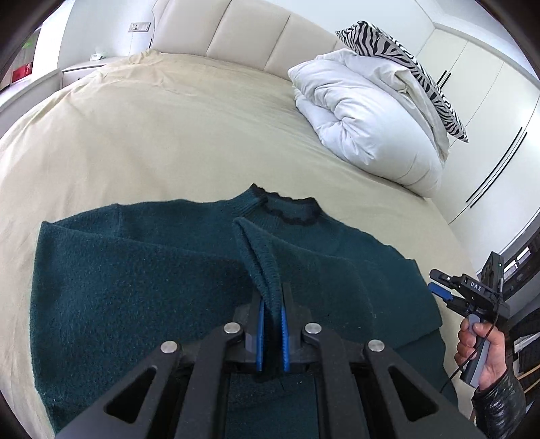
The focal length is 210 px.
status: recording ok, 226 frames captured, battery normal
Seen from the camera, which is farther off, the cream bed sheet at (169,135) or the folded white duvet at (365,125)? the folded white duvet
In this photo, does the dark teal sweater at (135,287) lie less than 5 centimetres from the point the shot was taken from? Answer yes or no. no
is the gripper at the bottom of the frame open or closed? It's mostly closed, with the two fingers close together.
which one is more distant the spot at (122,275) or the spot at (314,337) the spot at (122,275)
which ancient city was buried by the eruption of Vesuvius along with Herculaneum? Pompeii
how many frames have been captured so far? 226 frames
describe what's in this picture A gripper reaches over a dark teal garment laid on a bed with a cream sheet, with a white duvet and a zebra-print pillow behind it and a hand holding a second gripper on the right.
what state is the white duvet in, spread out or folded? It's folded up in a bundle on the bed.
